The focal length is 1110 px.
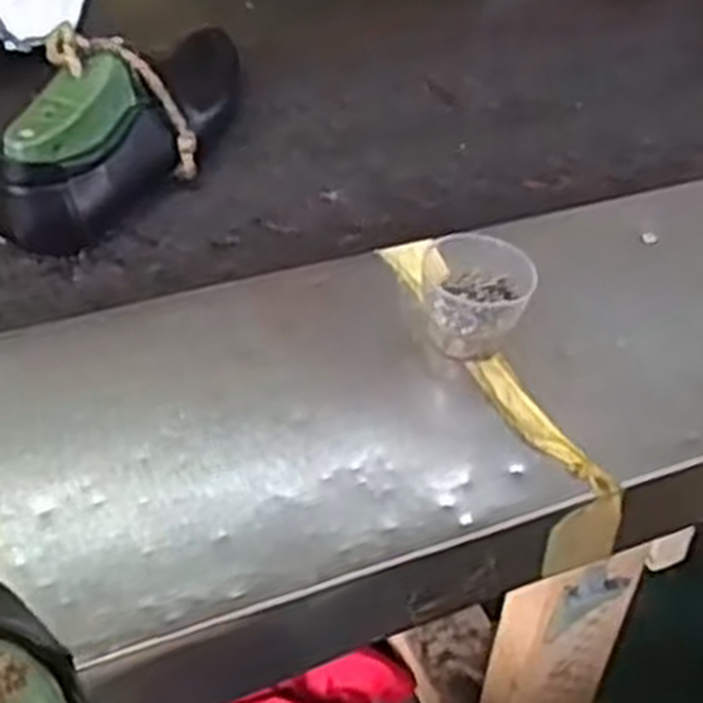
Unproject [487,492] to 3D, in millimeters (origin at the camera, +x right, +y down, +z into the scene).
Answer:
(68, 70, 555)

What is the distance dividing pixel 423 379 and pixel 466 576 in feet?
0.399

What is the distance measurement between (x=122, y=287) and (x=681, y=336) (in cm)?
35.3

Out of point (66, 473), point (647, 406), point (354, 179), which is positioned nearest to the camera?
point (66, 473)

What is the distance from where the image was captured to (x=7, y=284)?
71.7cm

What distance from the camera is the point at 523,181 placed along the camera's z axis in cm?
84.2

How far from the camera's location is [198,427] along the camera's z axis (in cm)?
57.6

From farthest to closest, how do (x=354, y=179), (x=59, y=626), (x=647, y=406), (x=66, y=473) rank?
(x=354, y=179) → (x=647, y=406) → (x=66, y=473) → (x=59, y=626)

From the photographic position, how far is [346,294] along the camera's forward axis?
0.665 m

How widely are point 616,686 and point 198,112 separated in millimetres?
807

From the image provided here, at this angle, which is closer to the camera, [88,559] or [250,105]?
[88,559]

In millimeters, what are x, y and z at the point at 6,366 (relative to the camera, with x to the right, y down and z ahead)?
(-184, 8, 596)

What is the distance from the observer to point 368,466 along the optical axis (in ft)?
1.858

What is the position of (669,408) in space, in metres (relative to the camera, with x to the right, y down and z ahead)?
(0.177, 0.032, 0.616)

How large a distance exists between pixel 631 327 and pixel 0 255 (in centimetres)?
40.9

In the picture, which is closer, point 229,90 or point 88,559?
point 88,559

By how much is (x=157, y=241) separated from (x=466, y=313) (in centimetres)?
25.1

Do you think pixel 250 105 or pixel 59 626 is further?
pixel 250 105

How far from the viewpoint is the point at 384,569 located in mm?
524

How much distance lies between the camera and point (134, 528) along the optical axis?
1.740ft

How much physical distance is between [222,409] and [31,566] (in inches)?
4.98

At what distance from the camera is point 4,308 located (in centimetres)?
69.9

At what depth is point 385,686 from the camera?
119.5 centimetres
